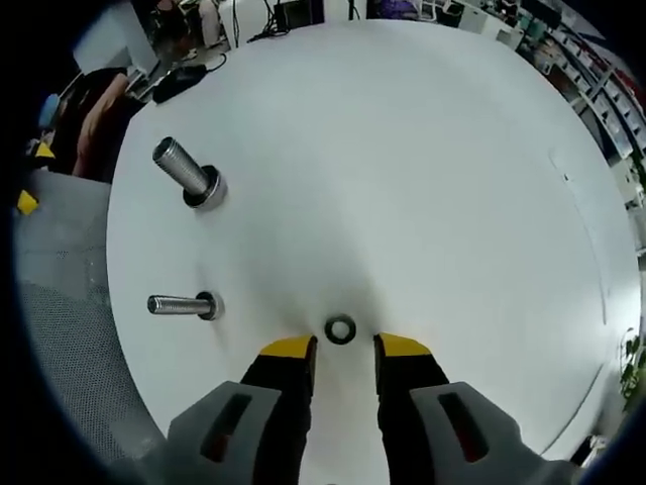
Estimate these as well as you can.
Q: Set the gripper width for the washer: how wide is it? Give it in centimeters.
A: 2.1
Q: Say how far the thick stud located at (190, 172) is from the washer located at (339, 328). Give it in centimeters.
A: 14.5
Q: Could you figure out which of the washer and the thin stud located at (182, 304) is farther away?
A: washer
